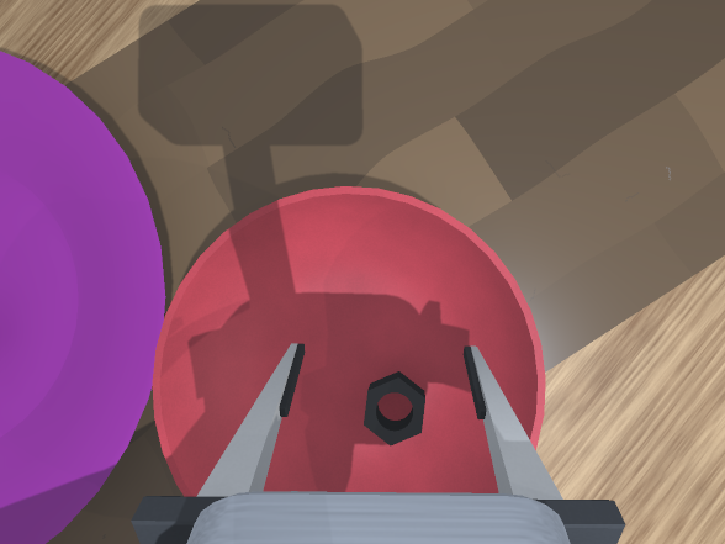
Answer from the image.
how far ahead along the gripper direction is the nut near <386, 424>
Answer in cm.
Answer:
I'd say 1.7 centimeters.
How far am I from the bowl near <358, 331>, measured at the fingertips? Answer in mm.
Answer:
roughly 56 millimeters
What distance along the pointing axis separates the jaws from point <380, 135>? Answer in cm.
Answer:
About 9.9 centimeters.
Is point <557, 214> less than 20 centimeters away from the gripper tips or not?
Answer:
Yes
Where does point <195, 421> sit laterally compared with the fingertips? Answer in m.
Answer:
Roughly 0.079 meters to the left for point <195, 421>.
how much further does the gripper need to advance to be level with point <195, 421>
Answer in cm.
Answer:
Close to 0.8 centimeters.
